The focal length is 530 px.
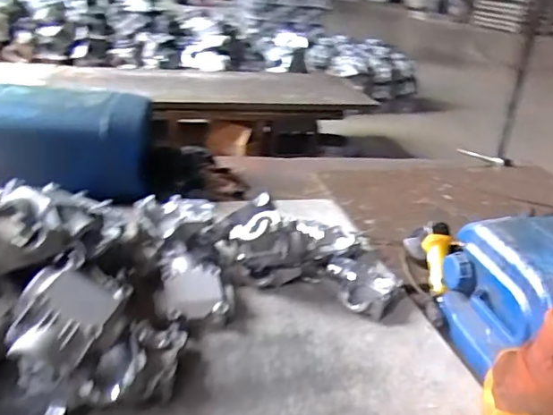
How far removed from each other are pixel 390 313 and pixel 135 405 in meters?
0.479

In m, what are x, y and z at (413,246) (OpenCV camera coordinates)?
(0.297, 0.084, 1.131)

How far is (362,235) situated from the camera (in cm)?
118.0

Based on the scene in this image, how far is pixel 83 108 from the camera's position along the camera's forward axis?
122.8 cm

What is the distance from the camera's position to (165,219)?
1036 millimetres

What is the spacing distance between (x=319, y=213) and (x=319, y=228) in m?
0.182

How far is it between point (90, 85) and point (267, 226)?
2.027m

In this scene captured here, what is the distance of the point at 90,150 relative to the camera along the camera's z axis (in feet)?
4.061

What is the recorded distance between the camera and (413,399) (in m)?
0.776

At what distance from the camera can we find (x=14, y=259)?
0.744 metres

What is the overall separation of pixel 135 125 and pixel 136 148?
0.200 ft

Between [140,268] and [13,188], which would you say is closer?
[13,188]

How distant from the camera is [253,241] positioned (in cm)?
90.7

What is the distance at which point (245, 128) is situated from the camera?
2544 millimetres

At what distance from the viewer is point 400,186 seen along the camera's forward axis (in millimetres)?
1543

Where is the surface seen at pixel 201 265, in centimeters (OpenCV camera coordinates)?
(-13.4, 10.3, 94.6)

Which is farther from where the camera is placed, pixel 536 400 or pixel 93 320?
pixel 93 320

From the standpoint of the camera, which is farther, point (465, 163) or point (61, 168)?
point (465, 163)

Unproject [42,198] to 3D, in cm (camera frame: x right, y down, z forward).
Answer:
(-36.9, -1.5, 83.5)

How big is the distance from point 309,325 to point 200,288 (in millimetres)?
201

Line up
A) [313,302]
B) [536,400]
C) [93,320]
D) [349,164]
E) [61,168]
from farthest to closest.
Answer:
[349,164] → [61,168] → [313,302] → [93,320] → [536,400]

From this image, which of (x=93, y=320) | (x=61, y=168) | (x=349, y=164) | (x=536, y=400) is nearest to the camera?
(x=536, y=400)

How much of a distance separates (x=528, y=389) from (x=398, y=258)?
720 millimetres
